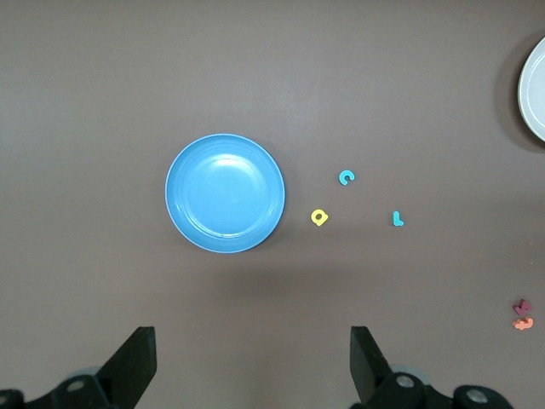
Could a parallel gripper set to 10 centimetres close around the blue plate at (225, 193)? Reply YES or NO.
NO
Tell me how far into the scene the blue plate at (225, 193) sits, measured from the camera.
Approx. 56.0 centimetres
